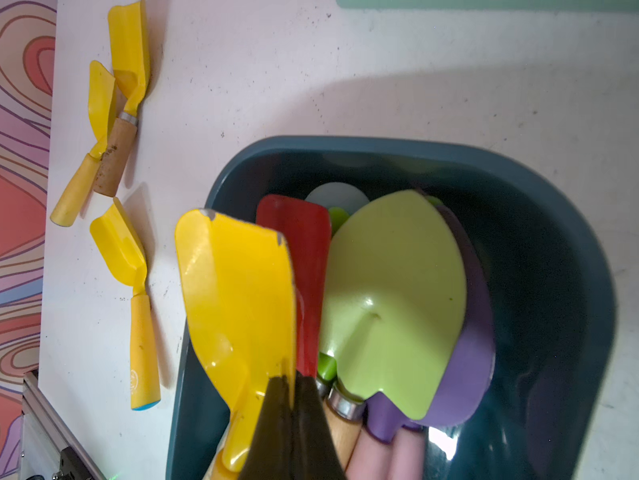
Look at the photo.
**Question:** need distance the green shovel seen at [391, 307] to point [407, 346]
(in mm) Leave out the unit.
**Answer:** 17

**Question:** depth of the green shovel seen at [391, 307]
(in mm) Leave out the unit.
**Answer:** 127

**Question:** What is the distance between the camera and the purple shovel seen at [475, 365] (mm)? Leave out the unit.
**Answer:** 122

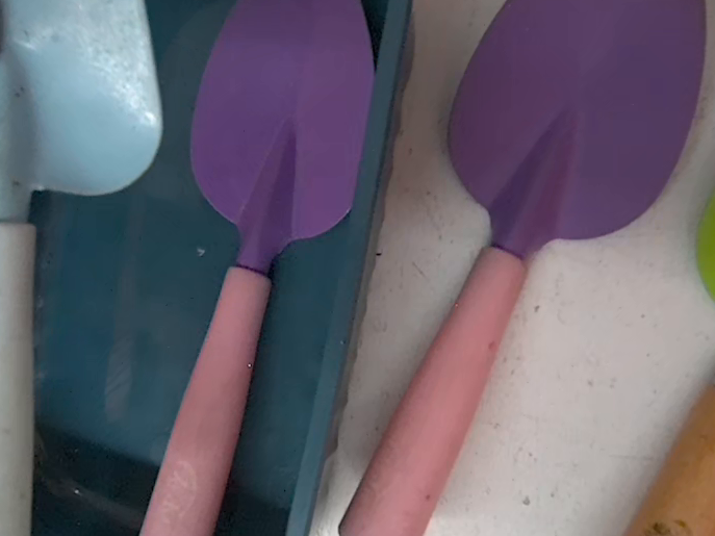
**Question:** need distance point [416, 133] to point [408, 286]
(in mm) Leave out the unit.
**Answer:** 52

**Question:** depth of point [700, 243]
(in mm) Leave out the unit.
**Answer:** 229

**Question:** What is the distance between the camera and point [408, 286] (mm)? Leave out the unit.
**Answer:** 257

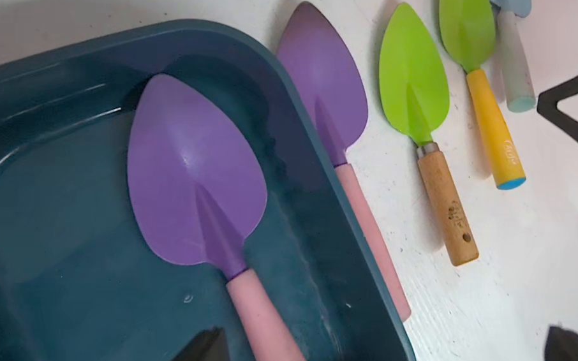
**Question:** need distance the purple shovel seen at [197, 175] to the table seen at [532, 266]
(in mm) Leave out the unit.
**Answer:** 298

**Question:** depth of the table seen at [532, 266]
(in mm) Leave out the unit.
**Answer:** 365

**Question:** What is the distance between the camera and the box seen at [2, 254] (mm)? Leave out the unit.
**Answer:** 247

